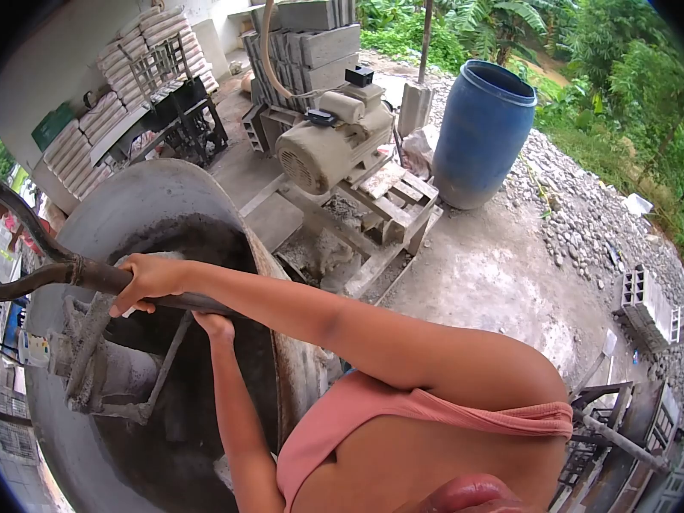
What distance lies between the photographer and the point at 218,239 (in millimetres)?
998

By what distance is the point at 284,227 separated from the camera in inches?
67.31

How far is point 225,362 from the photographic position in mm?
403

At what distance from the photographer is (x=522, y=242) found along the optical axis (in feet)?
5.01

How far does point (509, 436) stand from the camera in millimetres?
112

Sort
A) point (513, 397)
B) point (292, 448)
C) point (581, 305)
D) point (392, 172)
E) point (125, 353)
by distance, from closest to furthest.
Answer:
point (513, 397) → point (292, 448) → point (125, 353) → point (392, 172) → point (581, 305)

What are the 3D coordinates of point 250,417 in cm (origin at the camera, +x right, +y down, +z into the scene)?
(-16.0, 27.3, 36.9)

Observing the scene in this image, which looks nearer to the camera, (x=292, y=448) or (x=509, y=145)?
(x=292, y=448)

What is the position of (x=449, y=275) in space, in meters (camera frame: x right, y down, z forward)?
(0.641, 0.111, 1.479)

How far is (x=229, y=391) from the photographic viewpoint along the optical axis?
0.38 meters

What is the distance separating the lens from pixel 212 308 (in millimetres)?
420

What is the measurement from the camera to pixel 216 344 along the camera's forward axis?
41.3cm

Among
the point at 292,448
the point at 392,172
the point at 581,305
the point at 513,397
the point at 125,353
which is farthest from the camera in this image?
the point at 581,305

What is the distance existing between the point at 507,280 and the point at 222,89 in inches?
147.97

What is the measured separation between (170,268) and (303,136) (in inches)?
23.37

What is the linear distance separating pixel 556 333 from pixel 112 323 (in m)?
2.49

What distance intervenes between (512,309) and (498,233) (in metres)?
0.54

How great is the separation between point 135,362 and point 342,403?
76.2cm

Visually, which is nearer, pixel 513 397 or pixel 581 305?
pixel 513 397

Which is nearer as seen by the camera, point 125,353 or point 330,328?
point 330,328

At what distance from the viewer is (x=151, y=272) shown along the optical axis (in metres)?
0.26

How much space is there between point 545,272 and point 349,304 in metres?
1.77

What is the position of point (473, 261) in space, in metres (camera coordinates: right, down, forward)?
(0.820, 0.025, 1.496)
